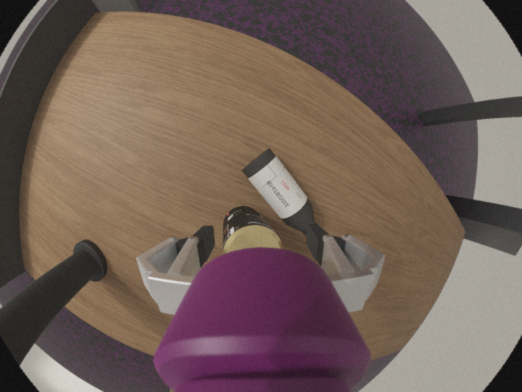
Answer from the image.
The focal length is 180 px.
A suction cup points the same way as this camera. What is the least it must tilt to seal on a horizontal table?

13°.

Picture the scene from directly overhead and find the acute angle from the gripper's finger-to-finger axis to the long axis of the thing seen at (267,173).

51°.

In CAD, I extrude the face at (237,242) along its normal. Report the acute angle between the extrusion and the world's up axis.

1°.

